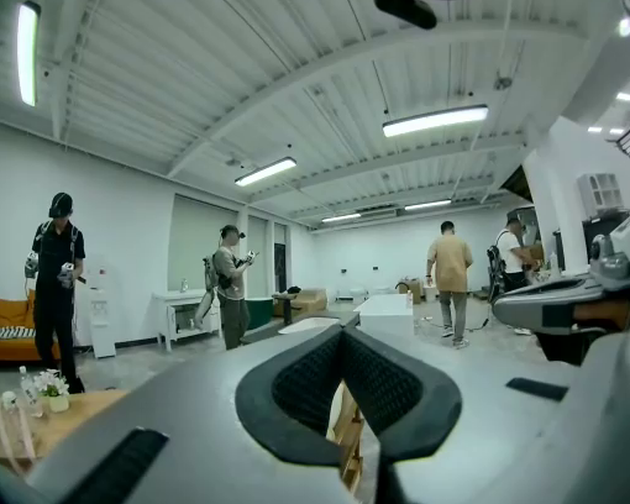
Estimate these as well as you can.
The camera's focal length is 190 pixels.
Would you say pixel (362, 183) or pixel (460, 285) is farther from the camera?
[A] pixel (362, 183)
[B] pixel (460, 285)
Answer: A
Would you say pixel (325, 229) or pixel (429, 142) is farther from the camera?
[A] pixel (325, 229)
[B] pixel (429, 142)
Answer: A
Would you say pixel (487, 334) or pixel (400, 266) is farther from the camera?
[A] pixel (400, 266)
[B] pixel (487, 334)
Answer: A
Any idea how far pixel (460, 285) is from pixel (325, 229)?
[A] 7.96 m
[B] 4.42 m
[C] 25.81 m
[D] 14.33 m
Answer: B
